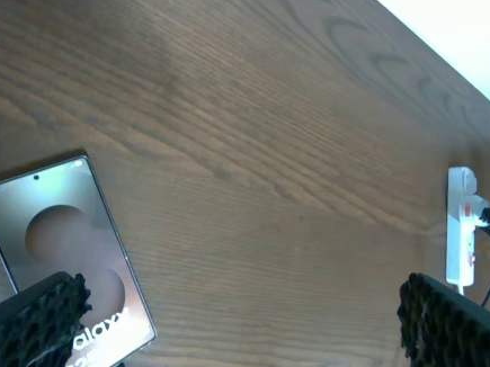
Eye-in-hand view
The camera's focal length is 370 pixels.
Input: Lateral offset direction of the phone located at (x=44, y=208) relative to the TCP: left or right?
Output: left
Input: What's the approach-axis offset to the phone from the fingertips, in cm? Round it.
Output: 16 centimeters
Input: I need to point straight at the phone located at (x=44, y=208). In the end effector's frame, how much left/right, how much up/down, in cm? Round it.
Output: left: 15 centimeters; down: 7 centimeters
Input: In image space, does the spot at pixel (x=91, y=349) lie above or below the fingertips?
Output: below
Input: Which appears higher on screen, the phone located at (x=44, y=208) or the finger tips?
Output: the phone located at (x=44, y=208)
